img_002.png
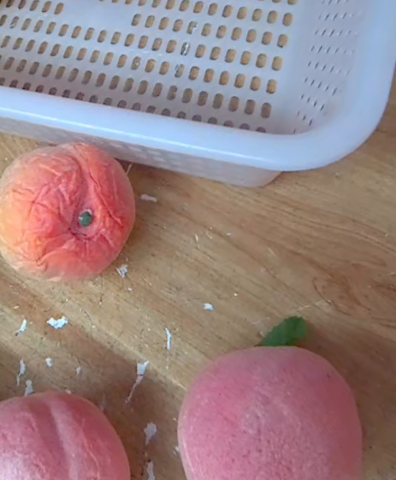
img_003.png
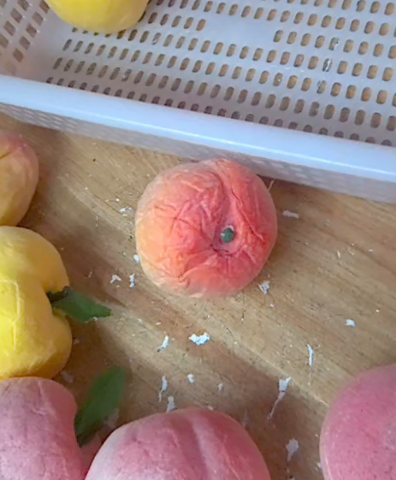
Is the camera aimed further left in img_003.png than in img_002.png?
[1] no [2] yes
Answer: 2
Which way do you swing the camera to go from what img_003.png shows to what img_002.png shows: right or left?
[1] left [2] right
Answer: 2
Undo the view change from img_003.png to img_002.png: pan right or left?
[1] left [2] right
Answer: 1
